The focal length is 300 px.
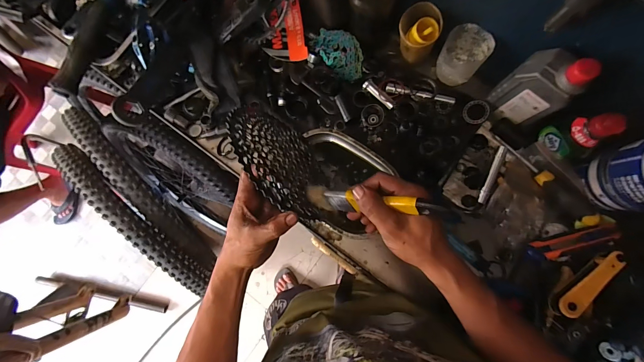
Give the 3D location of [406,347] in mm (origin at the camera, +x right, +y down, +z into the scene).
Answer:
(92, 181, 323)

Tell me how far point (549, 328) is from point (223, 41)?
0.732m

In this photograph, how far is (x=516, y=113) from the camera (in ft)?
1.619

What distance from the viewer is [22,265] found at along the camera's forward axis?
4.888 feet

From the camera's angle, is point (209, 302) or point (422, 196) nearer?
point (422, 196)

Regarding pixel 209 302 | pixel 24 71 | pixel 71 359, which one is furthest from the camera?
pixel 71 359

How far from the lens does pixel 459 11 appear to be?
18.16 inches

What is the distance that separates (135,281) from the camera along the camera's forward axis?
1407 mm

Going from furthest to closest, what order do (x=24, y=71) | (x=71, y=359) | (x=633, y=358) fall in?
(x=71, y=359) → (x=24, y=71) → (x=633, y=358)

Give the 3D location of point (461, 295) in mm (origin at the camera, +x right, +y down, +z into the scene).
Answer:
(149, 123, 317)

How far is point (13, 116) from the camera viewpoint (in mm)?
1102

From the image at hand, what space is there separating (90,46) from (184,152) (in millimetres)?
333

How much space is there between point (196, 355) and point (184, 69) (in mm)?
491

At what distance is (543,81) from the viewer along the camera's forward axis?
1.319 feet

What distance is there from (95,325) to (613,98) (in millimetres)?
1285

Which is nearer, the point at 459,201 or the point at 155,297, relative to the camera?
the point at 459,201

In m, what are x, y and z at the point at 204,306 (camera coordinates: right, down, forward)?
(-0.147, 0.158, 0.371)

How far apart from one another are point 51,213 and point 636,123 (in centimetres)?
212.2

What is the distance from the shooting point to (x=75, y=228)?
58.54 inches

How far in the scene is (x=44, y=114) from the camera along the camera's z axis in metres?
1.564

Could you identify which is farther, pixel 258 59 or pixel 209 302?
pixel 258 59

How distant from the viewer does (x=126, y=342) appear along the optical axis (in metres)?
1.400

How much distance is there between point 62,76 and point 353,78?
0.502m
